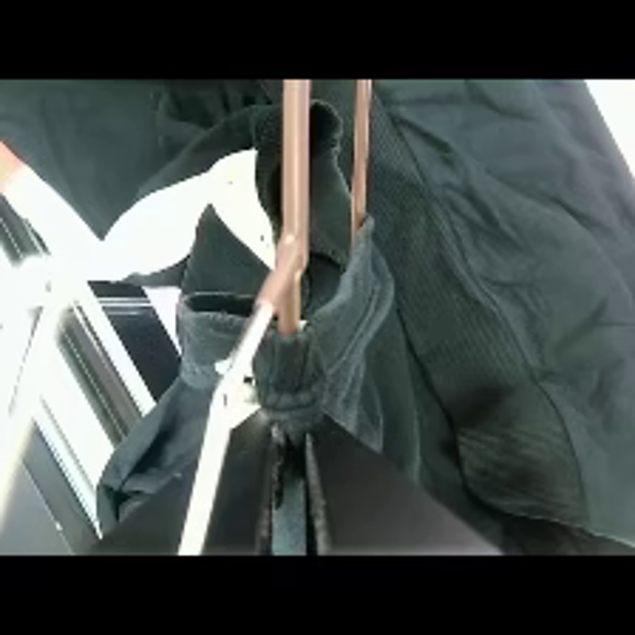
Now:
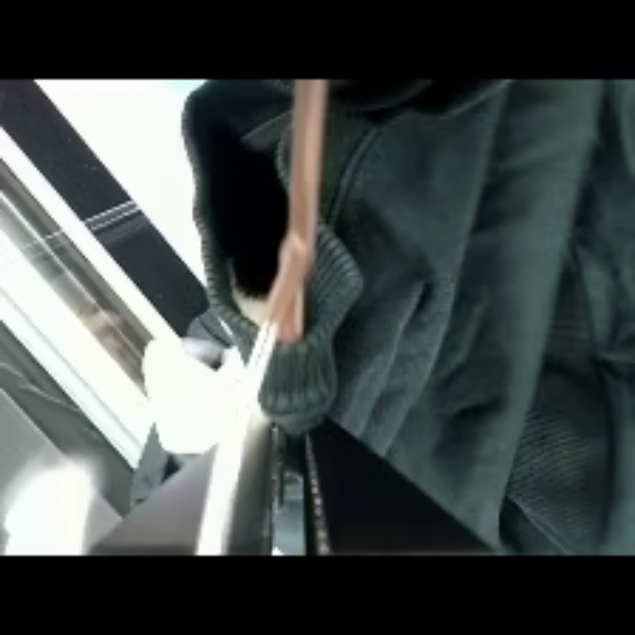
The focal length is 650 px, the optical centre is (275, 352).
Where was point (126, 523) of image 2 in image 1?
on the gripper
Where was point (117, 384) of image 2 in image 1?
[64, 387]
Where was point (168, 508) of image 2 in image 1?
on the gripper
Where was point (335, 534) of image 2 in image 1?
on the gripper
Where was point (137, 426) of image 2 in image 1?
[73, 429]
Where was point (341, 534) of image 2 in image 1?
on the gripper
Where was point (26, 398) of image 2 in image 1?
out of view
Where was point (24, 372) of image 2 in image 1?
out of view
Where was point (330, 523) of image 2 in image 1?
on the gripper
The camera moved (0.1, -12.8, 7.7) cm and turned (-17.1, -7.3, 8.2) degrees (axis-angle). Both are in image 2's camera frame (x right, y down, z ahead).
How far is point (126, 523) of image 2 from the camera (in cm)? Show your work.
In image 1: it moves with the camera, so can't triangulate
Depth ≈ 10.9 cm
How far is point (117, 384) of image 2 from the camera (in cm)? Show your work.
In image 1: (64, 387)
Lens distortion: small
Without the rotation = (64, 387) rotated by (17.1, 7.3, -8.2) degrees = (142, 216)
Parallax in y = 216 - 384 = -168 px
Pixels from centre = 216 - 352 = -136 px
Depth = (focal length · move down - pixels from centre · move ahead) / parallax = (650 · (-12.8) - (-136) · 7.7) / (-168) = (-8320 - (-1047.2)) / (-168) = -7272.8 / (-168) = 43.3 cm
